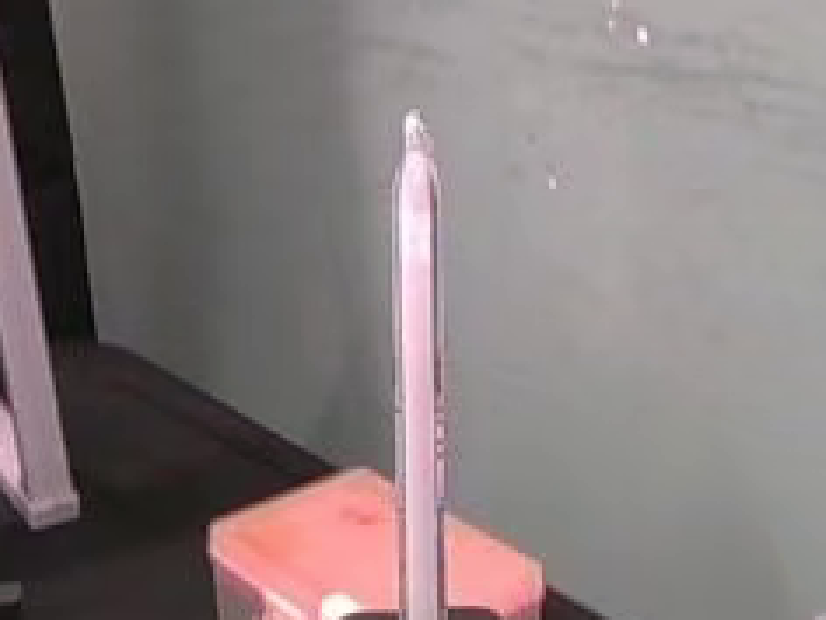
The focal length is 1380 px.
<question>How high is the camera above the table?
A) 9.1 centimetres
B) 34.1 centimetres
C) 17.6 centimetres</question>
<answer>B</answer>
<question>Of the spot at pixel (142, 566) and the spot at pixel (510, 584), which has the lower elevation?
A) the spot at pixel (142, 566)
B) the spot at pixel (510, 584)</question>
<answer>A</answer>
